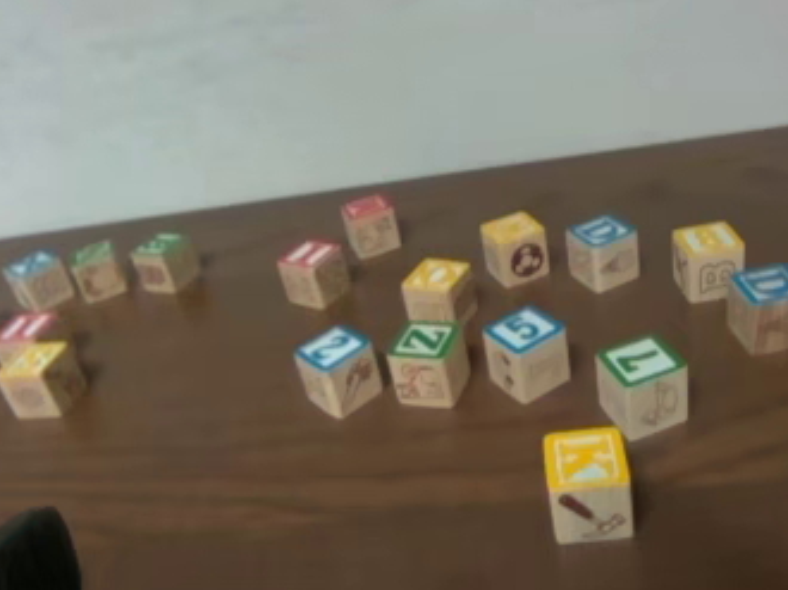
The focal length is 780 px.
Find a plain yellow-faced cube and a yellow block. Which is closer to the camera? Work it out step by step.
Plain yellow-faced cube: pixel (514, 240), depth ~ 45.3 cm
Yellow block: pixel (583, 455), depth ~ 29.7 cm
Compare the depths: 29.7 < 45.3
Closer to the camera: yellow block
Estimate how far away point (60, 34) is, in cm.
58.1
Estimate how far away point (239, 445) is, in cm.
38.4
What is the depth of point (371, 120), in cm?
60.9
